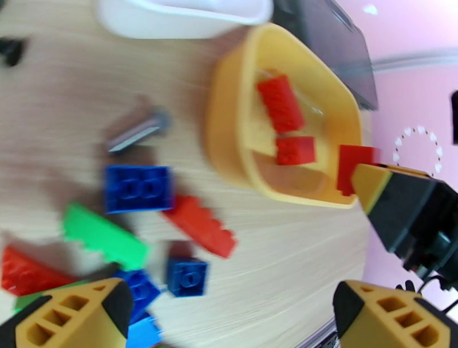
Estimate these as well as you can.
which way from the red lego at [191, 218] is the gripper in the image, left or right? right
Which vertical image direction should the gripper follow to line up with the yellow tray at [240, 134]? up
To reach the green brick at [102, 236], which way would the red lego at [191, 218] need to slide across the image, right or left? left
To get to the green brick at [102, 236], must the yellow tray at [240, 134] move right or left in the picture? left
Going by the picture alone, is the yellow tray at [240, 134] up or down from the red lego at [191, 218]? One word. up
Should the yellow tray at [240, 134] go down or up in the frame in order to reach the green brick at [102, 236]? down
